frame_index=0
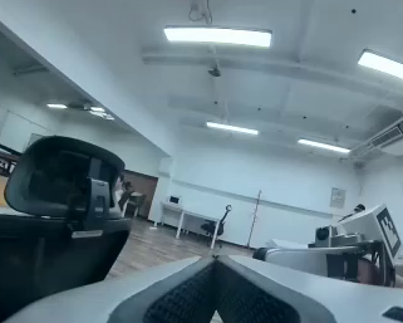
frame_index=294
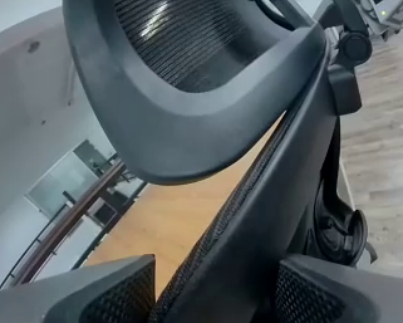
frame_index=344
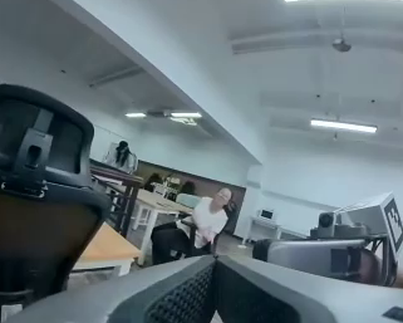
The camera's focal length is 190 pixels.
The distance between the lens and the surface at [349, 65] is 2.35 metres.
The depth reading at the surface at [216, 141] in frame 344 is 5.45 metres.
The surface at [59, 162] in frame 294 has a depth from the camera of 5.46 metres.
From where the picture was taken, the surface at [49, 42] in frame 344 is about 3.37 metres away.
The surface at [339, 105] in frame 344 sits 3.24 metres from the camera.
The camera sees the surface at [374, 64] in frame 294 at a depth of 2.03 metres.
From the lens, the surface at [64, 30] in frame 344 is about 3.14 metres away.
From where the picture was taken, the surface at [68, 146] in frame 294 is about 5.55 metres away.
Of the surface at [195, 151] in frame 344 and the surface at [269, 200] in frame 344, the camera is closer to the surface at [269, 200] in frame 344.
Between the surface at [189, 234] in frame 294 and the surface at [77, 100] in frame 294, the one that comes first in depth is the surface at [189, 234] in frame 294.
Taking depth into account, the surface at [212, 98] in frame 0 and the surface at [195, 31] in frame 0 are 2.56 metres apart.
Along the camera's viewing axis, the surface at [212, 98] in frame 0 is 4.42 metres out.
